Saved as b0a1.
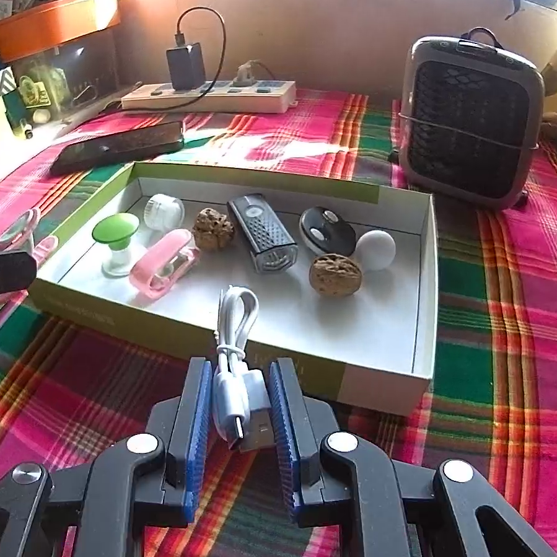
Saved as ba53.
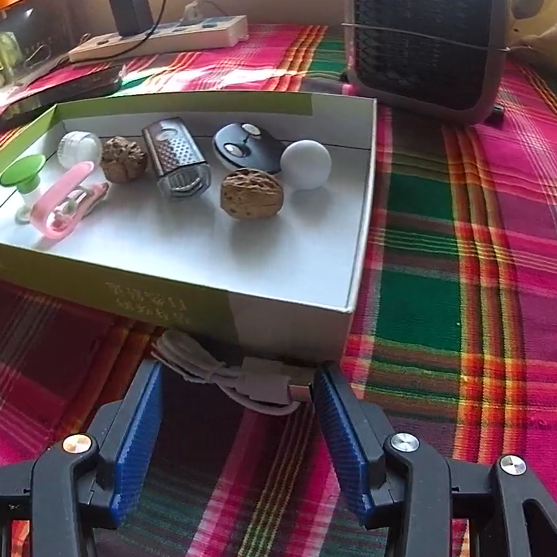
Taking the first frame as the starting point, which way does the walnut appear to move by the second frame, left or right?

Left

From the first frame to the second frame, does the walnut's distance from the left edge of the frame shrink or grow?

Shrink

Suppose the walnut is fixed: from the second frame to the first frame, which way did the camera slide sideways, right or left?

Left

